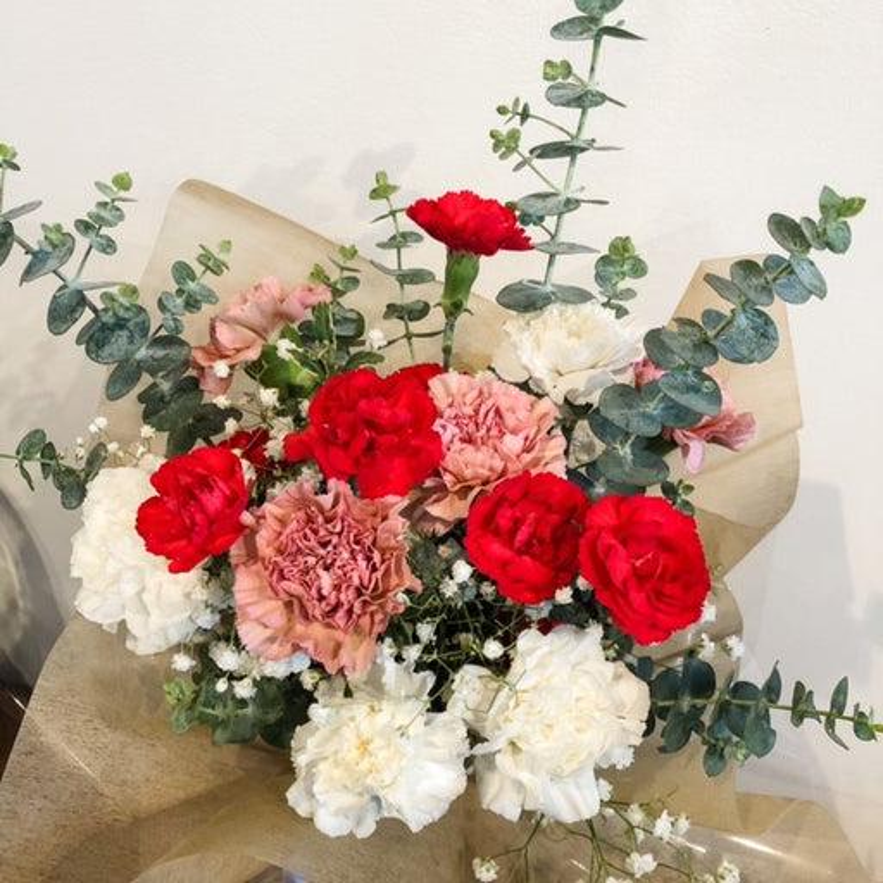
How distant is the pink carnation at (x=321, y=575) from the red carnation at (x=373, y=430)? I need it in centimeters. Number only. Answer: 5.6
How far back from the lens is the white carnation at (x=551, y=723)? I need it in centimeters. Number only. Answer: 53.0
Give me the depth of the pink carnation at (x=321, y=575). I need it in centimeters. Number only. Answer: 52.4
depth of the red carnation at (x=373, y=430)
I need it in centimeters. Number only. Answer: 52.1
Answer this for the image: the leaf cluster at (x=709, y=345) closer to the camera than the point at (x=294, y=185)? Answer: yes
Estimate the distance that separates the leaf cluster at (x=709, y=345) and the green stem at (x=571, y=166). I need it in centimeters. Number only. Answer: 12.1
